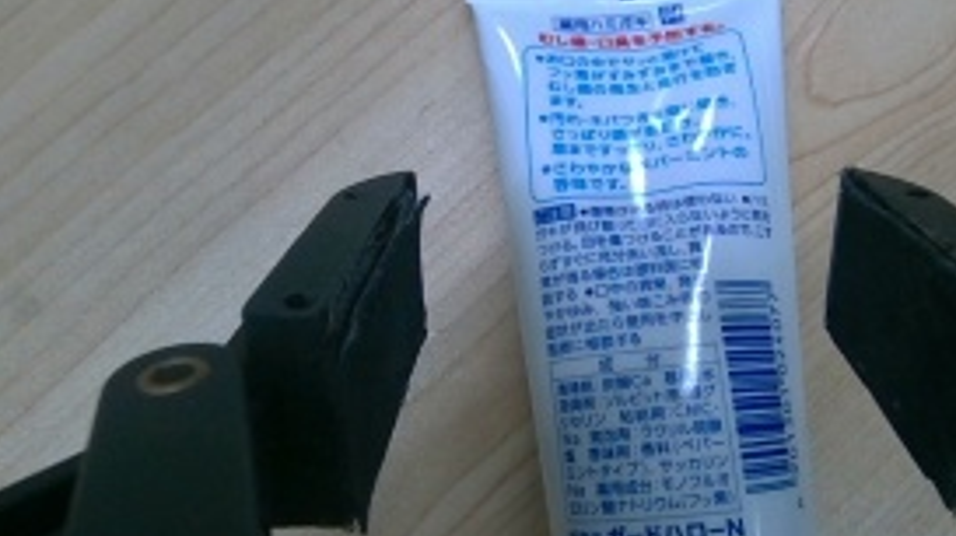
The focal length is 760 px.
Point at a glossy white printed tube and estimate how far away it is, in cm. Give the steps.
Position in the image: (628, 47)
Edges: (520, 291), (793, 274)
Apparent span = sqrt((793 - 520)^2 + (291 - 274)^2) = 274 px
Real span: about 4.6 cm
Distance from the camera = focal length * real span / apparent span = 760 * 4.6 / 274 = 12.8 cm
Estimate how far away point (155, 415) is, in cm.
6.1
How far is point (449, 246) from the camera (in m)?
0.15
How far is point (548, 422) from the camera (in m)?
0.13
